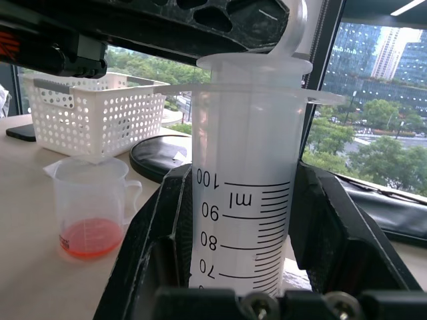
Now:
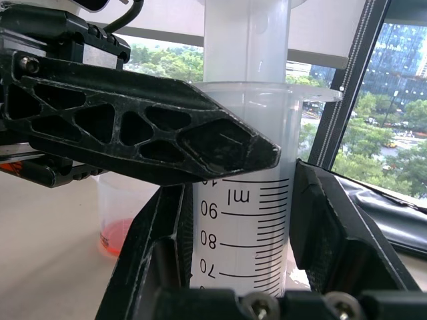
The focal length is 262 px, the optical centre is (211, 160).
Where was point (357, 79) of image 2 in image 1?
[318, 79]
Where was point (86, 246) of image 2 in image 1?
[45, 251]
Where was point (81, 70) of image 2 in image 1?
moved
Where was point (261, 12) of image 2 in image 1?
out of view
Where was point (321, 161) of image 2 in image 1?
hidden
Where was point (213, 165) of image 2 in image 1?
moved
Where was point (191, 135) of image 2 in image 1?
moved
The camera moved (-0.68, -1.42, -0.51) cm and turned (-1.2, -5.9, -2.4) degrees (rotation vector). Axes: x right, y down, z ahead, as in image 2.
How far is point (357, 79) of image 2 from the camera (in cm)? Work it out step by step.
Match in image 1: (318, 79)
Lens distortion: small
With the camera's turn undone = (318, 79) rotated by (1.2, 5.9, 2.4) degrees = (356, 74)
Disparity in y = 74 − 79 = -5 px, too small to triangulate
Estimated depth ≈ 61.1 cm
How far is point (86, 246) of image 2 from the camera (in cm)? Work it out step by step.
Match in image 1: (45, 251)
Lens distortion: small
With the camera's turn undone = (45, 251) rotated by (1.2, 5.9, 2.4) degrees = (78, 234)
Disparity in y = 234 − 246 = -12 px
Pixels from centre = 234 − 160 = 74 px
Depth = (focal length × move down − pixels from centre × move ahead) ÷ disparity = (262 × (-1.42) − 74 × (-0.51)) ÷ (-12) = (-372.04 − (-37.74)) ÷ (-12) = -334.3 ÷ (-12) = 27.9 cm
